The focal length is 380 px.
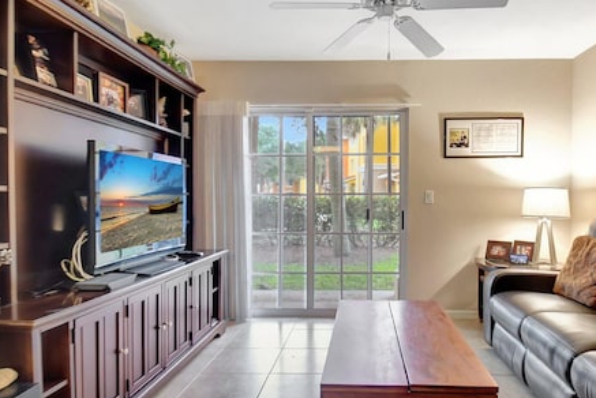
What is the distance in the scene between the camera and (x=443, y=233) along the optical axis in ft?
11.5

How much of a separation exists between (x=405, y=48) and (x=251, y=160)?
1.79m

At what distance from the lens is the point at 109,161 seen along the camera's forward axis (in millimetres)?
2234

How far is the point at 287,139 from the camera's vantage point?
3.78m

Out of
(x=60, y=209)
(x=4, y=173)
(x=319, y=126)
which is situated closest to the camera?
(x=4, y=173)

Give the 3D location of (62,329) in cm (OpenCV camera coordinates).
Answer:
(-100, 56, 182)

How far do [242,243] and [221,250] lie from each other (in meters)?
0.23

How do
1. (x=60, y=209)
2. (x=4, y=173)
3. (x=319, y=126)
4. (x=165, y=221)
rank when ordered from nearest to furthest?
(x=4, y=173), (x=60, y=209), (x=165, y=221), (x=319, y=126)

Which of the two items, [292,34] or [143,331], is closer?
[143,331]

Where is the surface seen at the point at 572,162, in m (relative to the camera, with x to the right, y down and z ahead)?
(2.58, -0.34, 3.29)

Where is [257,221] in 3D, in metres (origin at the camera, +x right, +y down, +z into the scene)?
(-0.38, 0.21, 3.88)

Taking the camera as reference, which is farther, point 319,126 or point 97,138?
point 319,126

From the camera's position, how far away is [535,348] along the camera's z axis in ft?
6.43

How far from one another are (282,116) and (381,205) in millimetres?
1299

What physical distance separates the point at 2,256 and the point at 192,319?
4.67ft

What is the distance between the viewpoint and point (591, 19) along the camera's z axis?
2502 millimetres

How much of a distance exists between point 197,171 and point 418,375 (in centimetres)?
282

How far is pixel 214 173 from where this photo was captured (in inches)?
146

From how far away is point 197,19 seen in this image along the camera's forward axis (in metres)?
2.87

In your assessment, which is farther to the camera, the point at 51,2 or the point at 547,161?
the point at 547,161

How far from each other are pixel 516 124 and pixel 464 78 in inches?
25.8

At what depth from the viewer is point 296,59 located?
363 centimetres

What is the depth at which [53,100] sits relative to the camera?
2.17m
